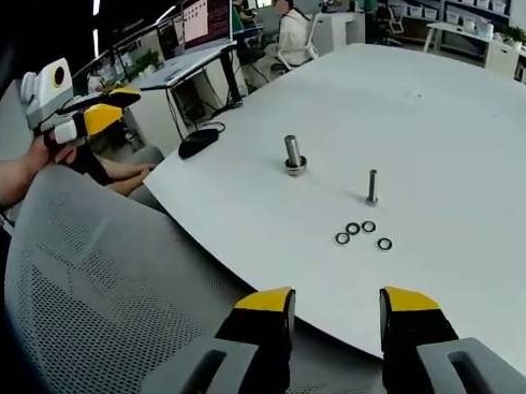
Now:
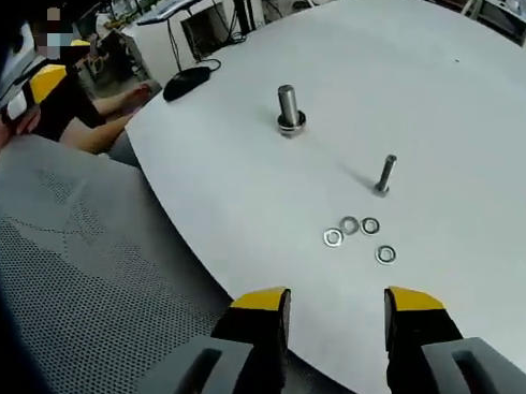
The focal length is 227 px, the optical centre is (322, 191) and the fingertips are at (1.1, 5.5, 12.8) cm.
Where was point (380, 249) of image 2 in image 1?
[379, 241]
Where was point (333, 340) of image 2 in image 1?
[353, 312]
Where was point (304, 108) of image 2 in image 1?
[304, 153]
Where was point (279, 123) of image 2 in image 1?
[286, 166]
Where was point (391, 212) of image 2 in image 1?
[382, 215]
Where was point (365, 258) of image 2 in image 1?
[368, 249]
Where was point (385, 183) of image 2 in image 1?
[373, 193]
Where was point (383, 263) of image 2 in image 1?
[383, 251]
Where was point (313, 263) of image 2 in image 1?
[328, 259]
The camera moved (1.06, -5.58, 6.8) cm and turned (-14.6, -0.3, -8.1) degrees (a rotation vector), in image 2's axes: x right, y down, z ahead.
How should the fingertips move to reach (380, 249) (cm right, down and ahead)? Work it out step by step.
Same point in image 1: (379, 241)
Lens distortion: small
Without the rotation = (379, 241) rotated by (14.6, 0.3, 8.1) degrees = (375, 190)
Disparity in y = 190 − 249 = -59 px
Pixels from centre = 190 − 191 = -1 px
Depth = (focal length × move down − pixels from centre × move ahead) / disparity = (227 × (-5.58) − (-1) × 6.8) / (-59) = (-1266.66 − (-6.8)) / (-59) = -1259.86 / (-59) = 21.4 cm
Right of the camera ≈ 5.7 cm
Down from the camera ≈ 5.7 cm
From the fingertips = (right, down, depth) − fingertips = (5.7, 5.7, 21.4) − (1.1, 5.5, 12.8) = (4.6, 0.2, 8.6) cm
If I closed now, would that point be between the fingertips? no
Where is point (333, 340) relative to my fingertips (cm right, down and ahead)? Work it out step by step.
Same point in image 1: (353, 312)
Lens distortion: too large to triangulate
Depth ≈ 17.7 cm
Right of the camera ≈ 1.0 cm
Down from the camera ≈ 13.8 cm
From the fingertips = (right, down, depth) − fingertips = (1.0, 13.8, 17.7) − (1.1, 5.5, 12.8) = (-0.1, 8.3, 4.9) cm
If I closed now, would that point be between the fingertips? no
